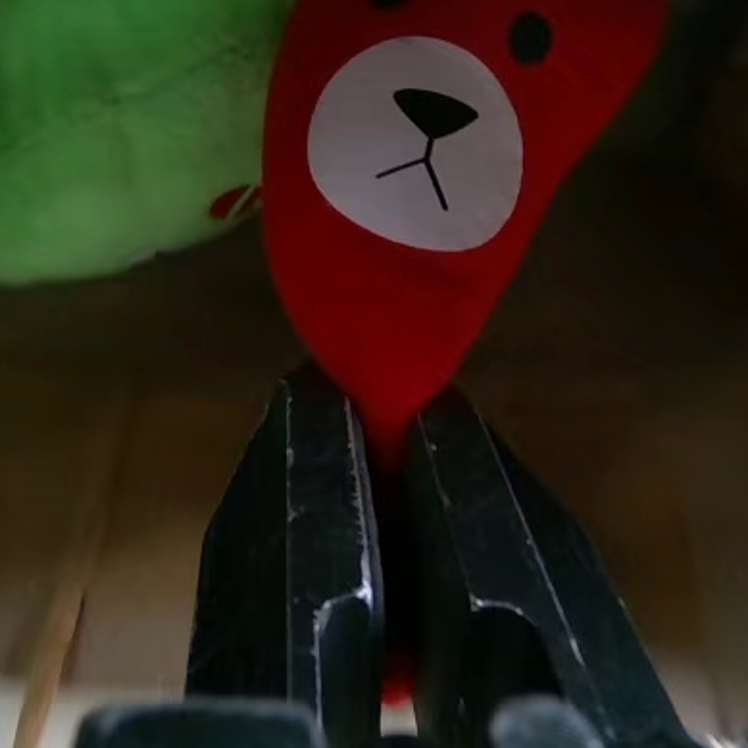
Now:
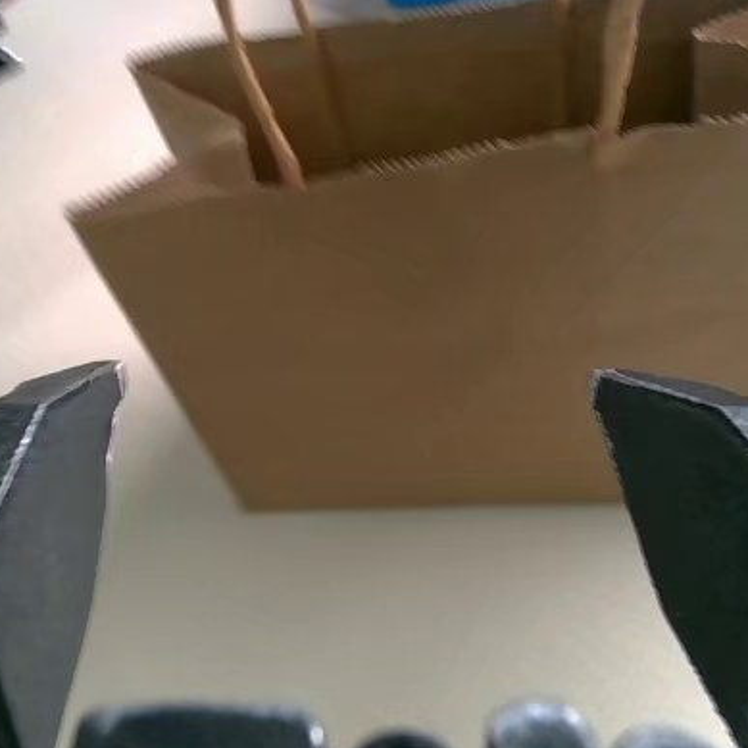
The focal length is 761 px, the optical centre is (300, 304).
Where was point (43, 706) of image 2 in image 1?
on the gripper
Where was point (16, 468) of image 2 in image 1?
on the gripper
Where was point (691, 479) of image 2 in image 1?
on the gripper
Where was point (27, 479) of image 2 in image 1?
on the gripper
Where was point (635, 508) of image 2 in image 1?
on the gripper
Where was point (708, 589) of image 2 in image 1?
on the gripper
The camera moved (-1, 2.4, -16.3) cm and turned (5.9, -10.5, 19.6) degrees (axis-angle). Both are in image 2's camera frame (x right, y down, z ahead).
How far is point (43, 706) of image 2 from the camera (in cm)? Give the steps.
In image 1: it moves with the camera, so can't triangulate
Depth ≈ 6.8 cm
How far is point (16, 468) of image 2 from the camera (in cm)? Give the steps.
In image 1: it moves with the camera, so can't triangulate
Depth ≈ 6.8 cm
